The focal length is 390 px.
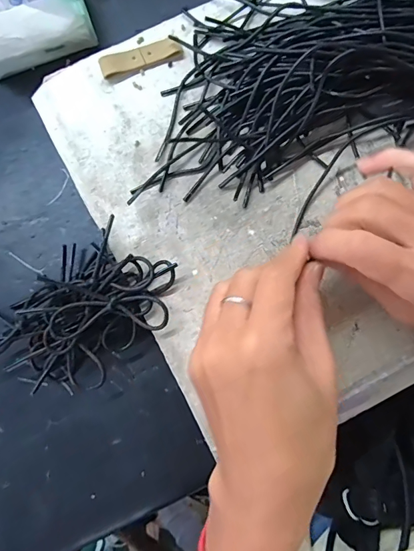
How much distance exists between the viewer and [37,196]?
0.310 meters

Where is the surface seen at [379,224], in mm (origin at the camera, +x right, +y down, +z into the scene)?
(88, -27, 193)

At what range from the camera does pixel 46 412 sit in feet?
0.965

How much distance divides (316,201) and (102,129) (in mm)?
161

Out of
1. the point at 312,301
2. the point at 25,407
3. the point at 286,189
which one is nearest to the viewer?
the point at 312,301

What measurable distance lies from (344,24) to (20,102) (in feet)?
0.855

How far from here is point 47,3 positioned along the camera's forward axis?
0.839 ft

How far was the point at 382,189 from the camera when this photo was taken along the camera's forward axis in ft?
0.653

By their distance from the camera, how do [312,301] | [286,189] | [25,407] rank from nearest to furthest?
[312,301]
[286,189]
[25,407]

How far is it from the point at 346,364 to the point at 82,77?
27.3cm

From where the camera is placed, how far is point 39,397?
29.4cm

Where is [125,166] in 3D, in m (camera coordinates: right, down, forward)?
(-0.057, -0.079, 0.275)

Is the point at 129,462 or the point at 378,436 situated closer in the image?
the point at 129,462

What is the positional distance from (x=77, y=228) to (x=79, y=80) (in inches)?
4.35

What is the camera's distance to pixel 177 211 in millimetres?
271

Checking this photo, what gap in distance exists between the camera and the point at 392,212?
0.191m

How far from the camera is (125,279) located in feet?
0.874

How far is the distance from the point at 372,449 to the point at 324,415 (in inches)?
6.78

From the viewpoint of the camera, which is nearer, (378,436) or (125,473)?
(125,473)

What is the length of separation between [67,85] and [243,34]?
134 millimetres

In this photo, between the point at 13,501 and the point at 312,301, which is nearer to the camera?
the point at 312,301

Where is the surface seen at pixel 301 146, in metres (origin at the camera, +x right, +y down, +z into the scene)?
(0.067, -0.091, 0.262)

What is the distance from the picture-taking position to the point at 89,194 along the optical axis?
0.906 ft
